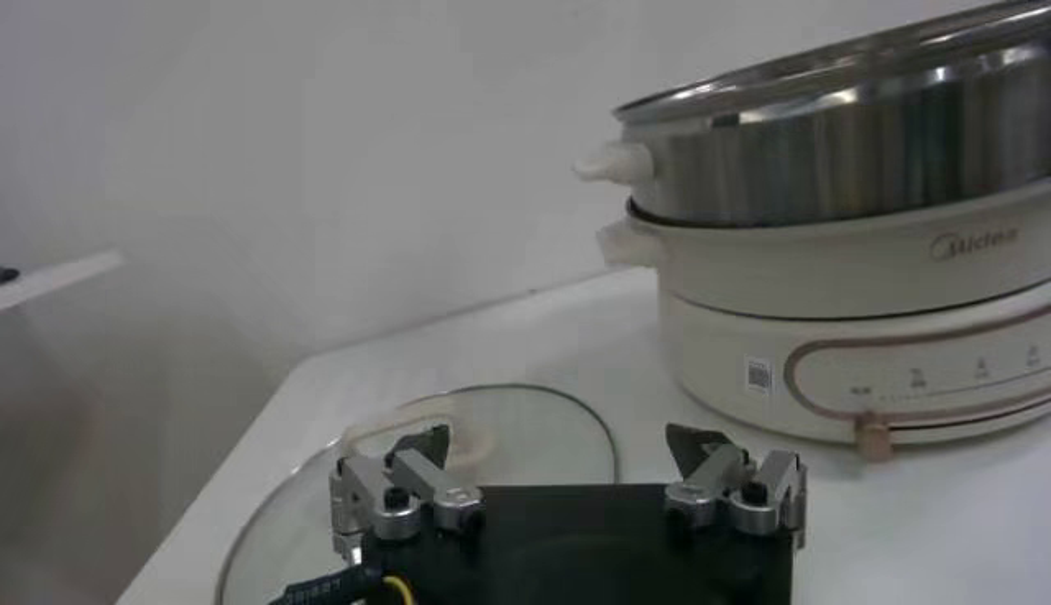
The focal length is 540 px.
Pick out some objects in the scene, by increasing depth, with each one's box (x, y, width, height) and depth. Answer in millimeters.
1. stainless steel steamer pot: [578, 2, 473, 225]; 232 mm
2. white electric cooker: [576, 2, 475, 457]; 270 mm

